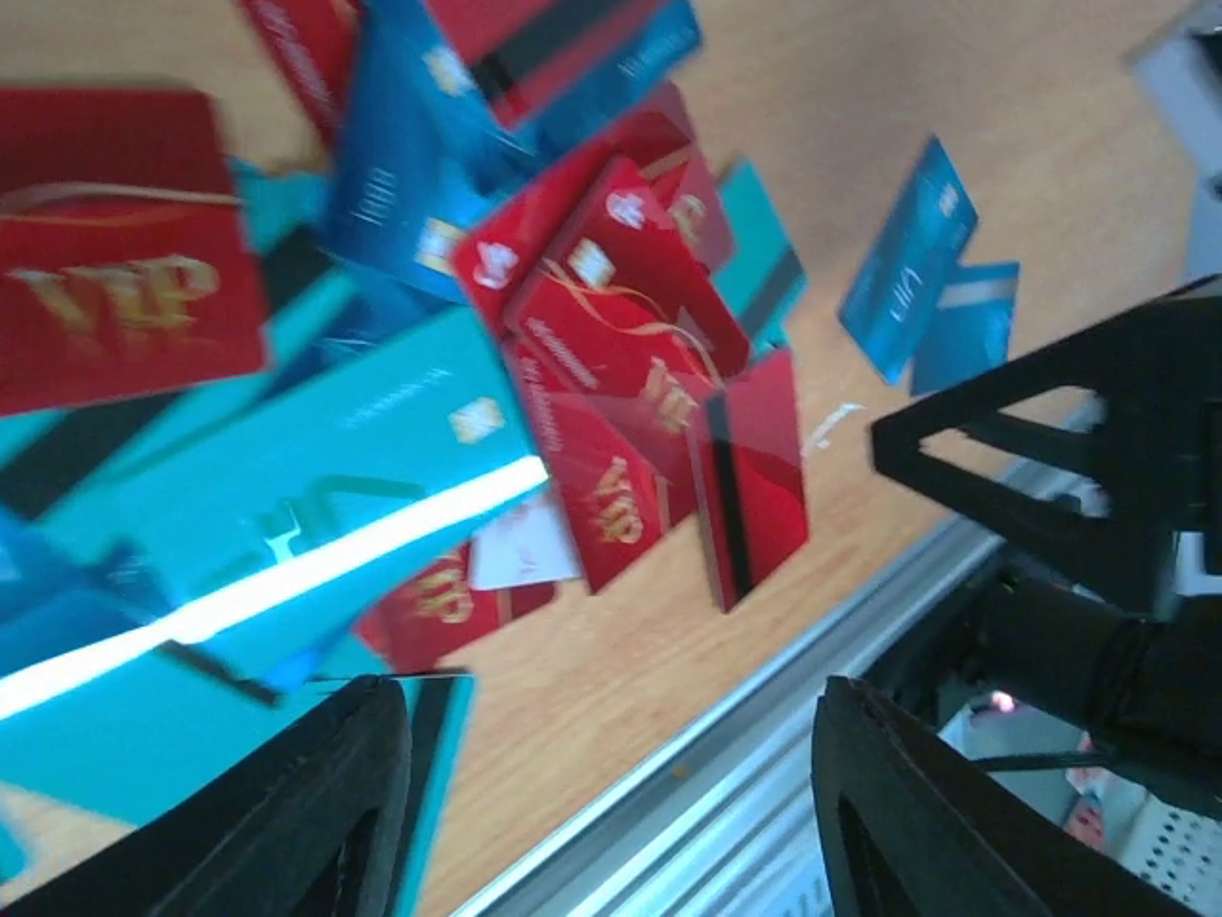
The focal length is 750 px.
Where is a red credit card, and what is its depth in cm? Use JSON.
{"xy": [128, 272], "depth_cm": 13.7}
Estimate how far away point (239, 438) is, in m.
0.155
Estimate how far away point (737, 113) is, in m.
0.224
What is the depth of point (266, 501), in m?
0.160
